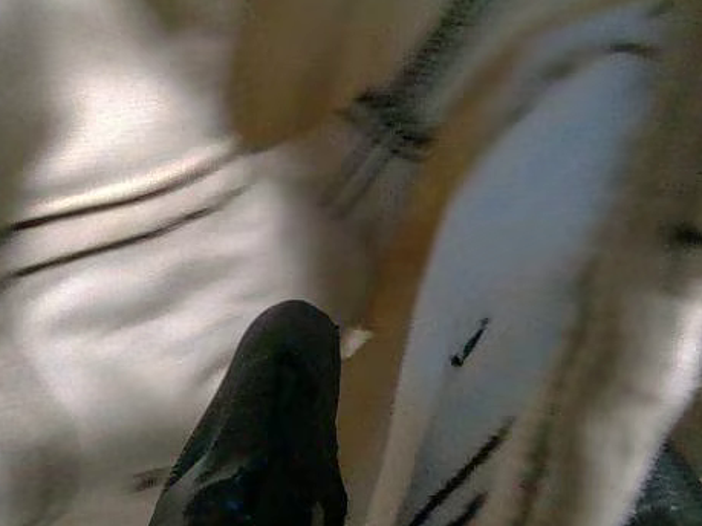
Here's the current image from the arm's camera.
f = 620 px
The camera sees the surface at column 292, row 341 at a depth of 7.9 centimetres.
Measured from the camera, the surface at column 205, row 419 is 7.1 centimetres away.
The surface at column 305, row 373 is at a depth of 7.4 centimetres.
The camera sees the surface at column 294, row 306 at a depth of 8.8 centimetres.
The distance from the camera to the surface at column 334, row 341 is 8.6 centimetres.
